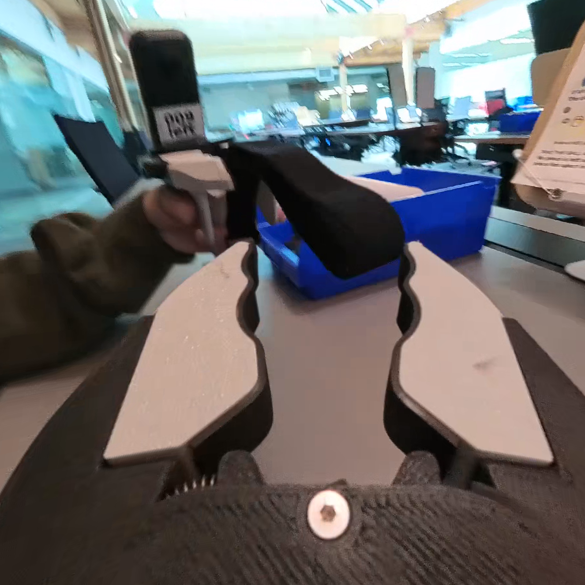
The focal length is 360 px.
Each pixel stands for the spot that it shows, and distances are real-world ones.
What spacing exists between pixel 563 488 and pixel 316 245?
103mm

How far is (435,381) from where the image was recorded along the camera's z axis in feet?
0.240

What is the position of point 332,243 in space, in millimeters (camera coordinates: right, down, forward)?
(16, -19, 130)

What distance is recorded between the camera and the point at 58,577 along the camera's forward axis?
54 mm

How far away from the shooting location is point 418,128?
3120 mm

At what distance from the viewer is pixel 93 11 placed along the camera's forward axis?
4.078 meters

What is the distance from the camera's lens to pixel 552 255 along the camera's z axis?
431 millimetres

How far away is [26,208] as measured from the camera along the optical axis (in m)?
4.875

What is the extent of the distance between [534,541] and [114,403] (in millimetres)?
73

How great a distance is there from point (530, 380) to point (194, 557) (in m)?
0.067

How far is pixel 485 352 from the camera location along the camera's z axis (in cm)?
7.8

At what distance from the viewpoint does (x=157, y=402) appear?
2.93 inches

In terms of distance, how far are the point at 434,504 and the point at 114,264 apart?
0.356 m

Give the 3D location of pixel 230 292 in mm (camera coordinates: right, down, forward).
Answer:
(-16, -1, 102)

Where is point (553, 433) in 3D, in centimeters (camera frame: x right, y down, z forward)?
(4.8, 2.5, 6.2)

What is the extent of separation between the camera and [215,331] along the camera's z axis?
90 millimetres

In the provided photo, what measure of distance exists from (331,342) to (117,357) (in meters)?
0.265
